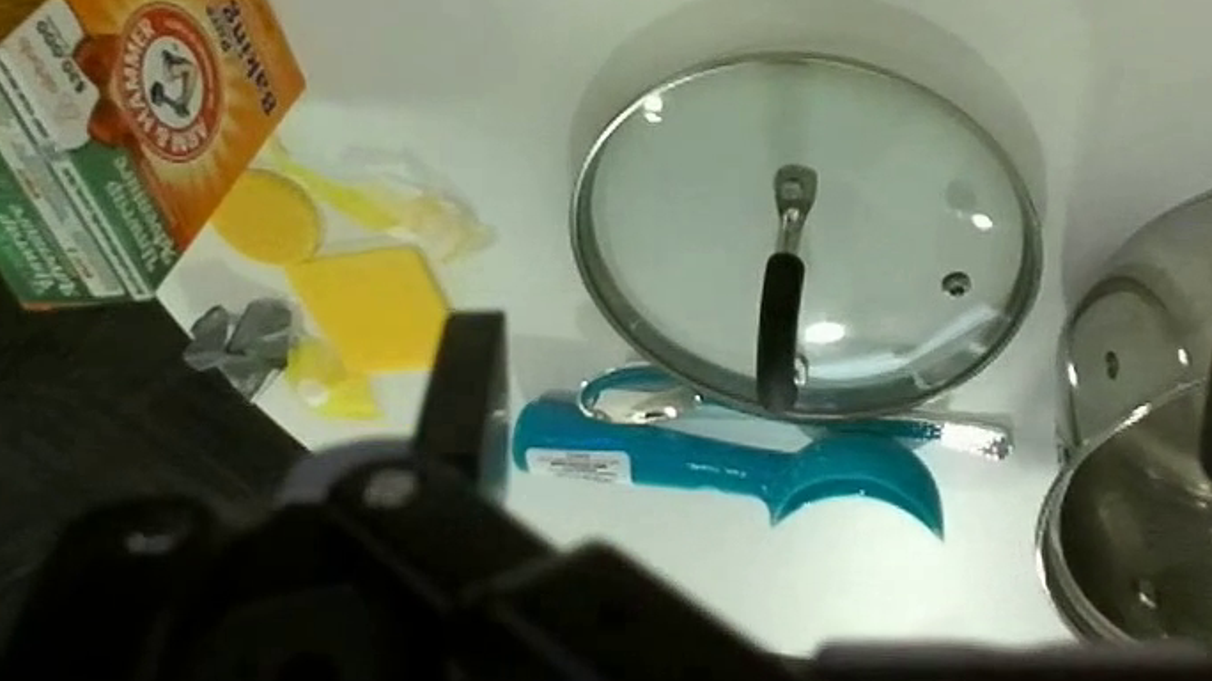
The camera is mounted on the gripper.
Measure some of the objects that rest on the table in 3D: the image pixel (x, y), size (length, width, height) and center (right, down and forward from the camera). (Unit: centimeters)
glass pot lid: [787, 236]; [16.1, 16.1, 5.2]; [6.5, -1.6, 46.3] cm

